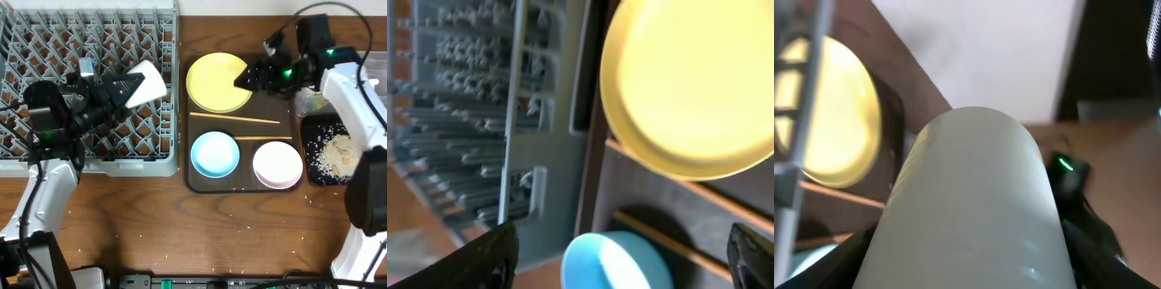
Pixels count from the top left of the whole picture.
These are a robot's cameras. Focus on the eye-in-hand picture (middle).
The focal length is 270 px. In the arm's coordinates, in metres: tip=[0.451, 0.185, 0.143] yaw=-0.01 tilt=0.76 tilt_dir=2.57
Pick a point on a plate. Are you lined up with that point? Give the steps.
Plate: pixel (721, 75)
Spot straight below the gripper: (739, 184)
Gap right in the picture ≈ -0.015 m
Gap up in the picture ≈ 0.087 m
Picture right, in the arm's axes = (cos(yaw), sin(yaw)) = (cos(-0.01), sin(-0.01)) = (1.000, -0.010)
Picture up, in the arm's axes = (-sin(yaw), cos(yaw)) = (0.010, 1.000)
Move = gap right × picture right + gap up × picture up = -0.015 × (1.000, -0.010) + 0.087 × (0.010, 1.000) = (-0.014, 0.087) m
New position = tip + move = (0.451, 0.185) + (-0.014, 0.087) = (0.437, 0.272) m
Length of the move = √((-0.014)² + 0.087²) = 0.088 m
Lined up (within 0.02 m)? 0.088 ≥ 0.02, so no
